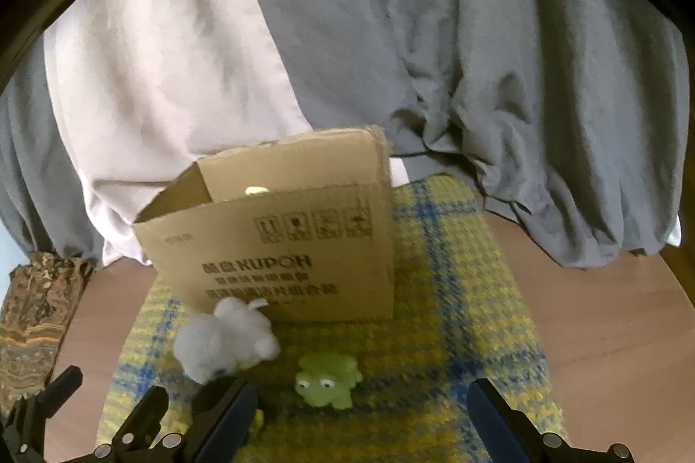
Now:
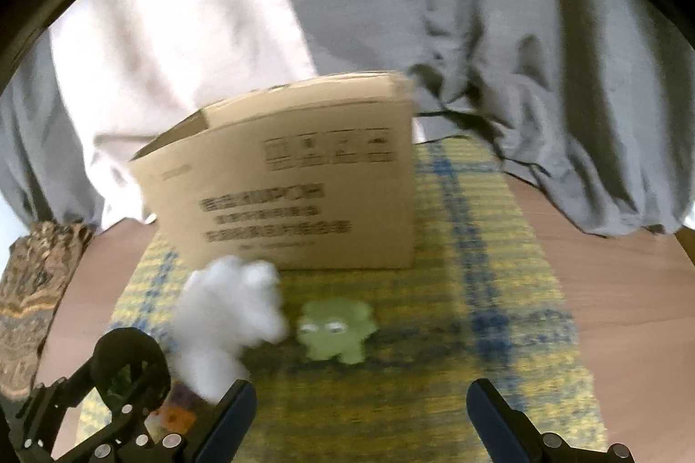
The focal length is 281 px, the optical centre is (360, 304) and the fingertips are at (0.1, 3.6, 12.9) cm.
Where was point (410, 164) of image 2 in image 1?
[387, 234]
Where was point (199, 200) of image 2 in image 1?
[199, 264]
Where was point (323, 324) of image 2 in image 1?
[316, 379]
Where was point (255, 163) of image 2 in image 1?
[249, 236]
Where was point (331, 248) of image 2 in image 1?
[320, 306]
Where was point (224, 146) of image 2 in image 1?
[222, 221]
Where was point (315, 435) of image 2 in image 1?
out of view
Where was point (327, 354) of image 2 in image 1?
[319, 402]
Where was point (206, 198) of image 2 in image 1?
[206, 263]
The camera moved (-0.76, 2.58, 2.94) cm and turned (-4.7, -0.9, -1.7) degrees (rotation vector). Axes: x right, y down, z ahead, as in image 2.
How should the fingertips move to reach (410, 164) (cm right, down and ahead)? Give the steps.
Match in image 1: (387, 234)
Lens distortion: too large to triangulate
Estimated depth ≈ 16.1 cm
Right of the camera ≈ 3.1 cm
Down from the camera ≈ -8.9 cm
From the fingertips = (right, down, depth) - fingertips = (3.1, -8.9, 16.1) - (0.1, 3.6, 12.9) = (3.0, -12.5, 3.2) cm
Would the fingertips close on that exact spot? no
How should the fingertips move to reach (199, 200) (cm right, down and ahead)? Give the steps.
Match in image 1: (199, 264)
Lens distortion: too large to triangulate
Estimated depth ≈ 18.8 cm
Right of the camera ≈ -13.1 cm
Down from the camera ≈ -8.4 cm
From the fingertips = (right, down, depth) - fingertips = (-13.1, -8.4, 18.8) - (0.1, 3.6, 12.9) = (-13.2, -12.0, 5.9) cm
Would the fingertips close on that exact spot? no
